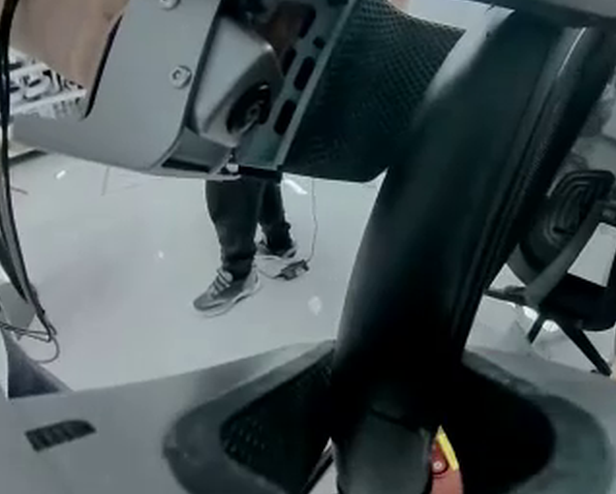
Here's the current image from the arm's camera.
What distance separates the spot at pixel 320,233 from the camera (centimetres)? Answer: 159.6 centimetres
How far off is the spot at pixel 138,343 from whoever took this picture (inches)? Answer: 44.7 inches
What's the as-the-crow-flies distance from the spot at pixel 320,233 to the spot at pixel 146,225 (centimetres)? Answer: 105.7 centimetres
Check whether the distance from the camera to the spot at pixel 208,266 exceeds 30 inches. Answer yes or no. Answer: yes
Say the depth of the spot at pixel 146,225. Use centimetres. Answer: 176.5 centimetres
